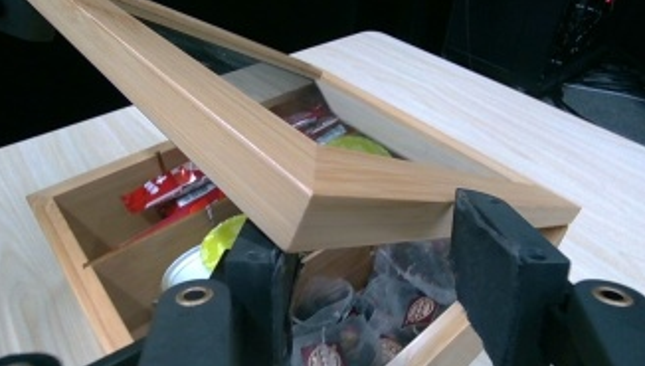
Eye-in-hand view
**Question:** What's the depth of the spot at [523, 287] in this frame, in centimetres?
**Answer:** 7

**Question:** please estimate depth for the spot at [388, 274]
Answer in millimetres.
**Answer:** 244

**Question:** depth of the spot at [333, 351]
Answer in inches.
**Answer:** 8

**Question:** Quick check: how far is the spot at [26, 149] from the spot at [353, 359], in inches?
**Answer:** 16

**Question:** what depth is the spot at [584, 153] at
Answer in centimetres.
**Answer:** 42

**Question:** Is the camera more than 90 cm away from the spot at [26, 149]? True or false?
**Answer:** False.

